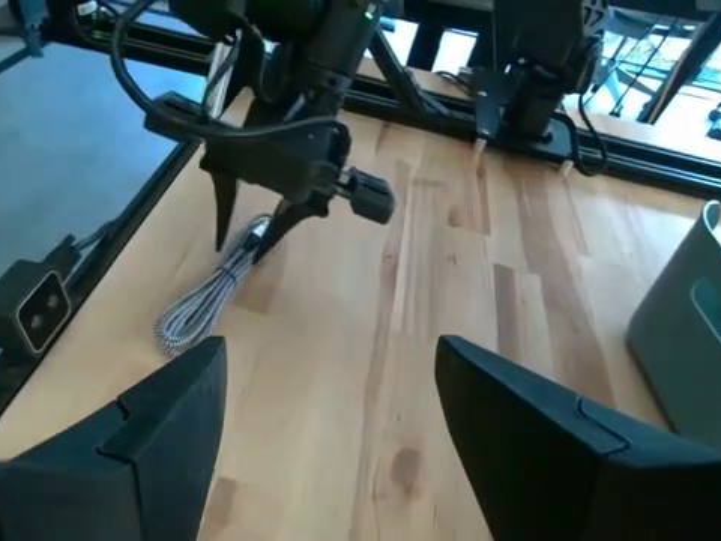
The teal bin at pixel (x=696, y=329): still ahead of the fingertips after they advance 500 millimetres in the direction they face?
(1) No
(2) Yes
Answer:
(1) No
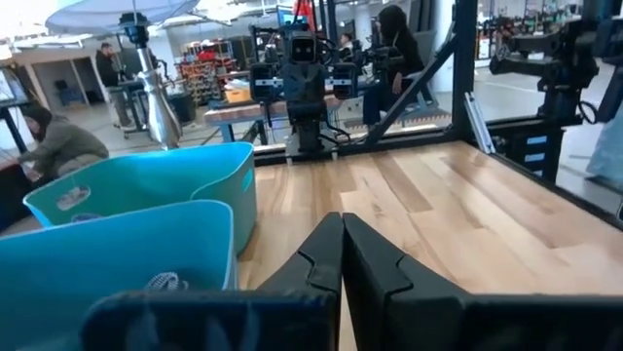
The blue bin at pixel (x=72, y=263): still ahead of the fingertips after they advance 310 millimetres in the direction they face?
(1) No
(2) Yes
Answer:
(1) No
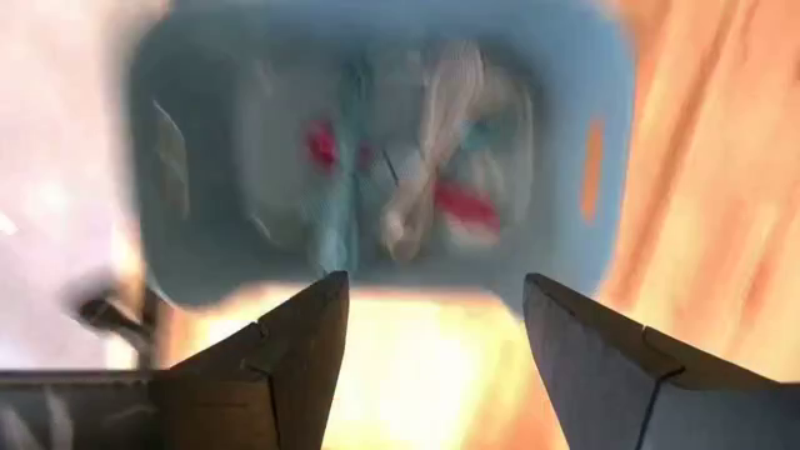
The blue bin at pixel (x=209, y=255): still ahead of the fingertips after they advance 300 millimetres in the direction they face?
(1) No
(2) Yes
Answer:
(1) No
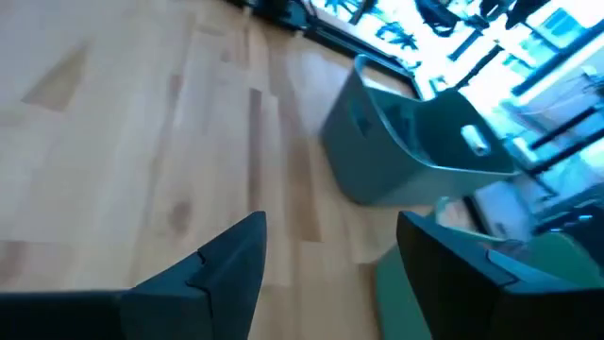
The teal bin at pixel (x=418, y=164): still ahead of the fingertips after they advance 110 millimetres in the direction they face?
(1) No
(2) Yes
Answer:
(2) Yes
